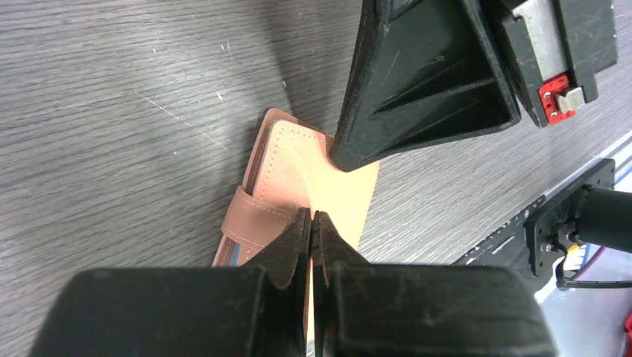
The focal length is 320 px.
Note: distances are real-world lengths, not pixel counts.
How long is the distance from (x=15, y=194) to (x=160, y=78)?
69 millimetres

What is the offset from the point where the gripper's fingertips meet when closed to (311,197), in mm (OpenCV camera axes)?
(0, -10, 6)

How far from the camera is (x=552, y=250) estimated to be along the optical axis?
0.339 metres

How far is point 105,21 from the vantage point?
0.123m

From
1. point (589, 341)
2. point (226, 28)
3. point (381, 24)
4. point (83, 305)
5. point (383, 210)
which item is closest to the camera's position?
point (83, 305)

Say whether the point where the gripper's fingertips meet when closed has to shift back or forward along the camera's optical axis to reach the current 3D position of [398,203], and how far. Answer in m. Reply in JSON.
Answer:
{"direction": "forward", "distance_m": 0.074}

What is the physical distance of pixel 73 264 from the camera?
0.129 meters

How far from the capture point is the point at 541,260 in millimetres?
337

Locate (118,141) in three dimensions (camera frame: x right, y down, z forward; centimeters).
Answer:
(-8.1, -1.6, 13.1)

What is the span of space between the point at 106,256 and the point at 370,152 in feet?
0.408

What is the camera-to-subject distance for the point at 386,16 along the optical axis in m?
0.096

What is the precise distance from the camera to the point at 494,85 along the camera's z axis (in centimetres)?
11.4

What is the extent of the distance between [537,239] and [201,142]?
0.339 meters

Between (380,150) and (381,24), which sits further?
(380,150)

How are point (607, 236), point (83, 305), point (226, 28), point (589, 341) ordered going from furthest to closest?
point (589, 341), point (607, 236), point (226, 28), point (83, 305)

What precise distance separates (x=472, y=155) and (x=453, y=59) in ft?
0.551

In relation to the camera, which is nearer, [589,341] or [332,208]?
[332,208]

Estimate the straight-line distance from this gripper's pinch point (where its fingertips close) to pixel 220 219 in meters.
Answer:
0.045

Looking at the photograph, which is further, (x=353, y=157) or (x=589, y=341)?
(x=589, y=341)

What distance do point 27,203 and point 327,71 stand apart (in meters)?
0.146

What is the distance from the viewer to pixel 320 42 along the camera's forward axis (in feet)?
0.569

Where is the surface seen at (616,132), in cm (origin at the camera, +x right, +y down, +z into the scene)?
(39.8, -6.3, 42.1)

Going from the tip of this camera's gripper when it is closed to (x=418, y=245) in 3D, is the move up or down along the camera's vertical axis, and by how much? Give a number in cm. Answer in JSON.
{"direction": "down", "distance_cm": 3.1}

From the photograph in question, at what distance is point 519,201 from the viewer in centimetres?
31.3

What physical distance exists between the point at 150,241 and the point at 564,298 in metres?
0.480

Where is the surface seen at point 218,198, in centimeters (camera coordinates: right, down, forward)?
(-4.7, 0.9, 15.7)

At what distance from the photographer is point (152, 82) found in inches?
5.30
